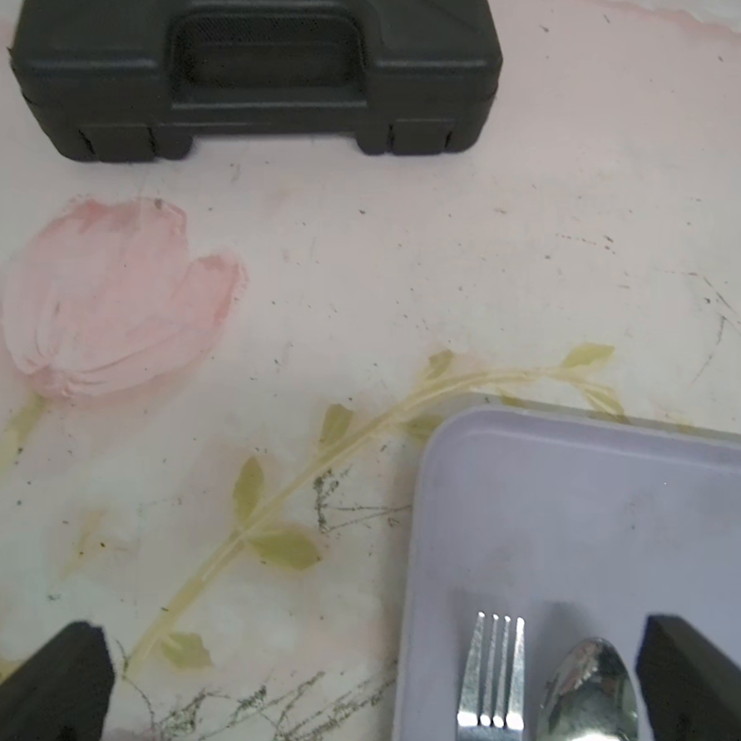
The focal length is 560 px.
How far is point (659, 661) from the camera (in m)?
0.091
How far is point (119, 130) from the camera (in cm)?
27.9
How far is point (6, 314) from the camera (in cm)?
26.7
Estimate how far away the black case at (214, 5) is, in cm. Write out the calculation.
Actual span ≈ 22.8 cm
Opposite edges: (22, 5), (489, 5)
Span in the image = 489 - 22 = 467 px
Depth = focal length × actual span / span in the image = 560 × 22.8 / 467 = 27.3 cm
